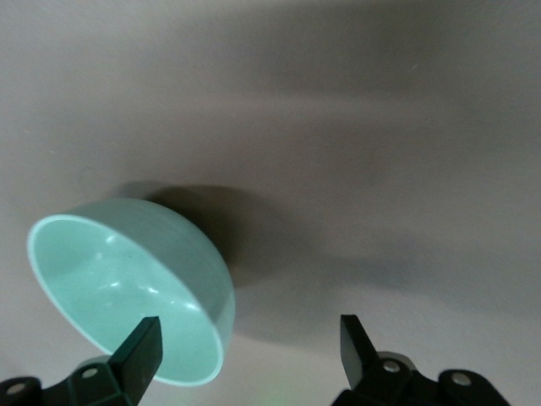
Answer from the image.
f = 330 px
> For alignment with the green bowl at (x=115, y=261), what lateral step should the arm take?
Left 10.6 centimetres.
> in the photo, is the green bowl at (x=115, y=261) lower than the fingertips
No.
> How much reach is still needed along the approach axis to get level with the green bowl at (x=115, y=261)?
8.1 centimetres.
